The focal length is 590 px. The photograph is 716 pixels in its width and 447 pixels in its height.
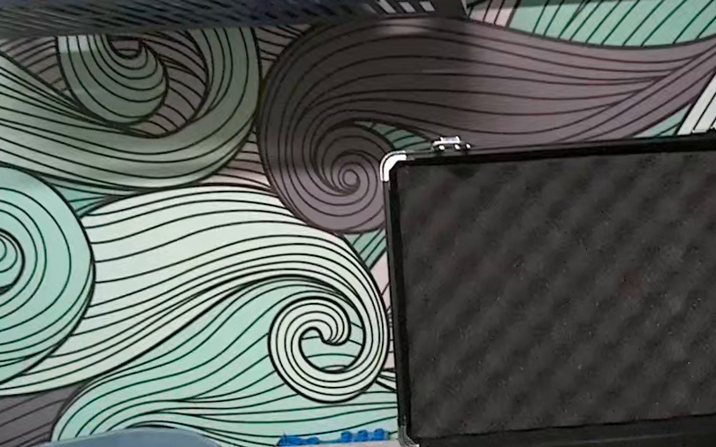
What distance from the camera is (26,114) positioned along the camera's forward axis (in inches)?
23.40

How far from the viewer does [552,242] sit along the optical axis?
1.414 feet

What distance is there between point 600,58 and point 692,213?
0.15 metres

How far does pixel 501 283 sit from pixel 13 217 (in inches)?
17.10

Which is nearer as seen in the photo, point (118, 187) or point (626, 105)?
point (626, 105)

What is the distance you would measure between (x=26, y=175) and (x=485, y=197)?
402 millimetres

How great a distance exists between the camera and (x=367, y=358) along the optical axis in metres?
0.57

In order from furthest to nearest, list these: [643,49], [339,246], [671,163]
[339,246] > [643,49] > [671,163]

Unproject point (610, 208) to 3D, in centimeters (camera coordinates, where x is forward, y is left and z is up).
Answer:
(42.1, -18.9, 1.3)

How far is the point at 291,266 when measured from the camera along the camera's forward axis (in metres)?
0.57

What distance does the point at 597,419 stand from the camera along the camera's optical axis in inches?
15.93

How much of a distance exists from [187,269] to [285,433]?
16.8 centimetres

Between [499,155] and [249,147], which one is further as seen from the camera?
[249,147]

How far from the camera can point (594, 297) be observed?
0.42m

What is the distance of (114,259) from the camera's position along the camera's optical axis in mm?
604

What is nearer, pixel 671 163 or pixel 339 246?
pixel 671 163

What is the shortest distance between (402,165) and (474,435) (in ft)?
0.63

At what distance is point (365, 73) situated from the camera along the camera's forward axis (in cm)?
52.8

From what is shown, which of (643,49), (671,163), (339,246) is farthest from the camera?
(339,246)

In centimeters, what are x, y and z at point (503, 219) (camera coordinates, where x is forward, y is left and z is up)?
(43.8, -11.0, 0.3)

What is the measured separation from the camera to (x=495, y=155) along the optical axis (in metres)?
0.43

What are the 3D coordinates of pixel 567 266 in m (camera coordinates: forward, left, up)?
(0.429, -0.159, -0.029)

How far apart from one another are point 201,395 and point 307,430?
0.10m
